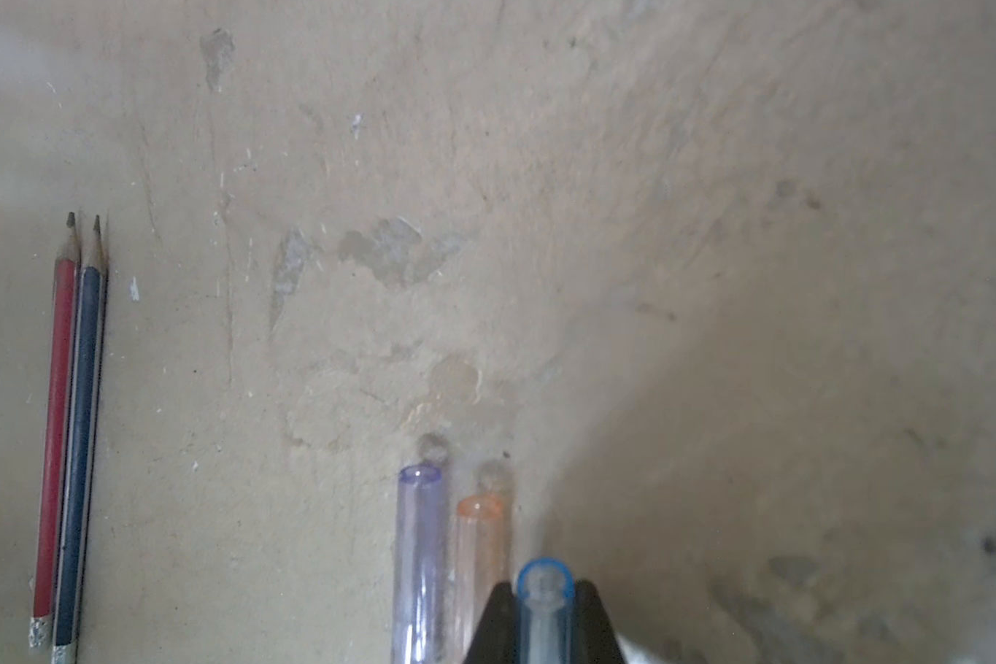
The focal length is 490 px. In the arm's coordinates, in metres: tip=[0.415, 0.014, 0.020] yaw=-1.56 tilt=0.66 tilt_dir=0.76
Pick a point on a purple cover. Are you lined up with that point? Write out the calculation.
Purple cover: at (419, 578)
Spot straight below the gripper: (548, 606)
Error right in the picture ≈ -0.039 m
Error up in the picture ≈ -0.006 m, after correcting for the viewing angle (in raw pixels, the point is above the landing spot)
Picture right, in the arm's axes = (cos(yaw), sin(yaw)) = (cos(-1.56), sin(-1.56)) = (0.011, -1.000)
Picture up, in the arm's axes = (-sin(yaw), cos(yaw)) = (1.000, 0.011)
Move = error right * picture right + error up * picture up = -0.039 * (0.011, -1.000) + (-0.006) * (1.000, 0.011) = (-0.006, 0.039) m
Goal = tip + move = (0.415, 0.014) + (-0.006, 0.039) = (0.409, 0.053) m
Distance to move = sqrt((-0.006)^2 + 0.039^2) = 0.039 m
Lined up (within 0.02 m)? 0.039 >= 0.02, so no
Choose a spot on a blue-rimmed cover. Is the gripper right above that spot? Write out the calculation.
Blue-rimmed cover: at (546, 656)
Spot straight below the gripper: (548, 606)
Error right in the picture ≈ -0.001 m
Error up in the picture ≈ -0.010 m
Picture right, in the arm's axes = (cos(yaw), sin(yaw)) = (cos(-1.56), sin(-1.56)) = (0.011, -1.000)
Picture up, in the arm's axes = (-sin(yaw), cos(yaw)) = (1.000, 0.011)
Move = error right * picture right + error up * picture up = -0.001 * (0.011, -1.000) + (-0.010) * (1.000, 0.011) = (-0.010, 0.001) m
Goal = tip + move = (0.415, 0.014) + (-0.010, 0.001) = (0.405, 0.015) m
Distance to move = sqrt((-0.010)^2 + 0.001^2) = 0.010 m
Lined up (within 0.02 m)? 0.010 < 0.02, so yes
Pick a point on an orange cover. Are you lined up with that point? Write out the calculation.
Orange cover: at (481, 557)
Spot straight below the gripper: (548, 606)
Error right in the picture ≈ -0.018 m
Error up in the picture ≈ 0.004 m
Picture right, in the arm's axes = (cos(yaw), sin(yaw)) = (cos(-1.56), sin(-1.56)) = (0.011, -1.000)
Picture up, in the arm's axes = (-sin(yaw), cos(yaw)) = (1.000, 0.011)
Move = error right * picture right + error up * picture up = -0.018 * (0.011, -1.000) + 0.004 * (1.000, 0.011) = (0.004, 0.018) m
Goal = tip + move = (0.415, 0.014) + (0.004, 0.018) = (0.419, 0.032) m
Distance to move = sqrt(0.004^2 + 0.018^2) = 0.018 m
Lined up (within 0.02 m)? 0.018 < 0.02, so yes
